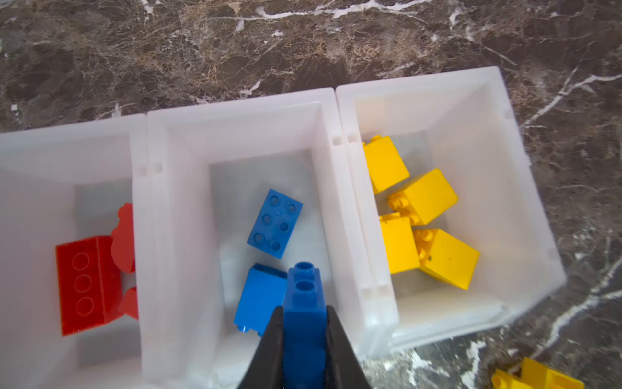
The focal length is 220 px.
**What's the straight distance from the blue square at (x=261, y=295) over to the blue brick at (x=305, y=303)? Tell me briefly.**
My estimate is 94 mm.

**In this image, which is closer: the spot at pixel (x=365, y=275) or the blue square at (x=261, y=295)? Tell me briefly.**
Should be the spot at pixel (x=365, y=275).

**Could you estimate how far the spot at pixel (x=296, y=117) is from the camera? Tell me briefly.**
Around 154 mm.

